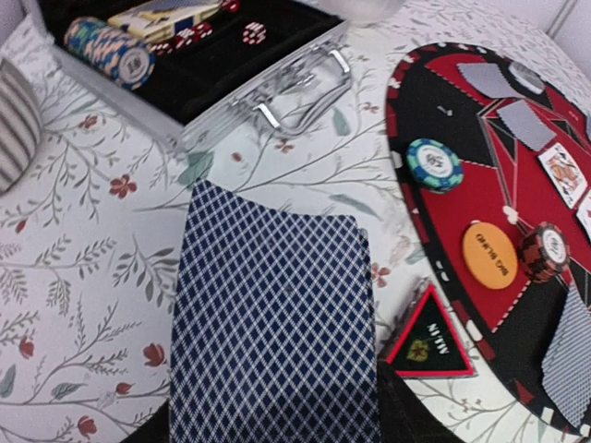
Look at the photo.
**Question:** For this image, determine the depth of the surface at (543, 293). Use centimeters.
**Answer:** 17.8 centimeters

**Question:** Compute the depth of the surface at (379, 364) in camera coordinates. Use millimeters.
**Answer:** 84 millimeters

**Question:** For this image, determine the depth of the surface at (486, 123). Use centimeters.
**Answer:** 25.7 centimeters

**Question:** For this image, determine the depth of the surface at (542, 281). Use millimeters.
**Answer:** 179 millimeters

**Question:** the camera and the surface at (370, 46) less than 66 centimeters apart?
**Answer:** yes

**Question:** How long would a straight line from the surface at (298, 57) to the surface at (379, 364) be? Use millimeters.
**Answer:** 208 millimeters

